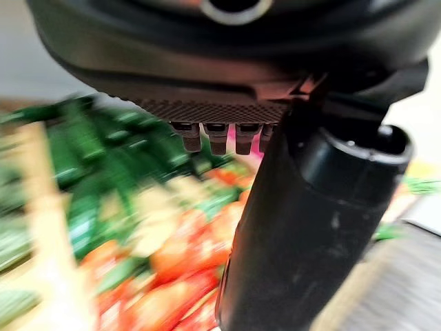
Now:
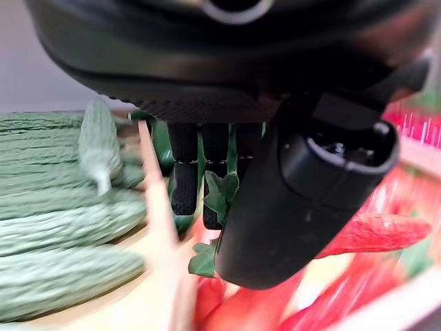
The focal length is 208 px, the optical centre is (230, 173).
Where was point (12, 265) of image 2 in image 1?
out of view
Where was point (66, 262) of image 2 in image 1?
out of view
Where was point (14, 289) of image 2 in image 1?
out of view
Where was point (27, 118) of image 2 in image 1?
out of view
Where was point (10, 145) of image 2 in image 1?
out of view
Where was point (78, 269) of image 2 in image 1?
out of view
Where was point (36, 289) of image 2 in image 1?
out of view
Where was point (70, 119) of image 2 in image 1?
out of view
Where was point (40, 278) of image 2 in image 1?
out of view
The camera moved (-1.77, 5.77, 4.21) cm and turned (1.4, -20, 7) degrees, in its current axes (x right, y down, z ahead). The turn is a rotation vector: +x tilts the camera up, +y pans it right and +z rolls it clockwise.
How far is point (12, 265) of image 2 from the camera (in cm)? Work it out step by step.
In image 1: out of view, so can't triangulate
Estimated depth: about 14.9 cm
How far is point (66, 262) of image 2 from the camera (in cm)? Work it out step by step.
In image 1: out of view, so can't triangulate
Estimated depth: about 15.6 cm
